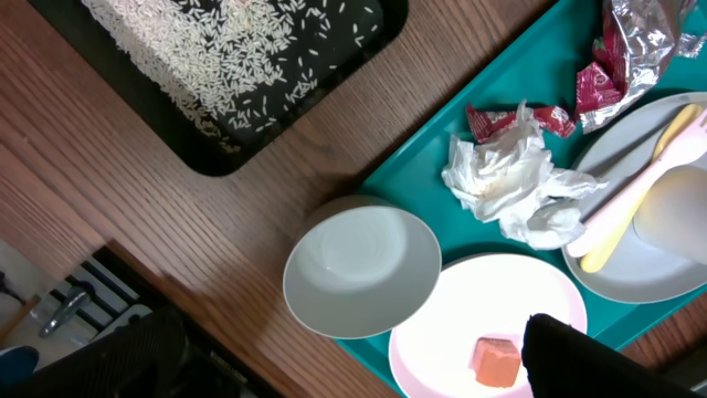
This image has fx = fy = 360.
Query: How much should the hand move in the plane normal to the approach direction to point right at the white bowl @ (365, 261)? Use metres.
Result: 0.010m to the right, 0.116m down.
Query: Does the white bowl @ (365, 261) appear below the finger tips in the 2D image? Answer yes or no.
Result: No.
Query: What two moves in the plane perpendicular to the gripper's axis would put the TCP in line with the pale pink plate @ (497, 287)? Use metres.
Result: 0.134m to the right, 0.148m down.
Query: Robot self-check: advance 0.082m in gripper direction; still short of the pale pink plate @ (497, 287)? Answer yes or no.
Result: Yes.
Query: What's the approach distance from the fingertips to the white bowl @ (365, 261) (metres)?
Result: 0.190m.
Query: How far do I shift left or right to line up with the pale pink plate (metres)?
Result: 0.134m to the right.
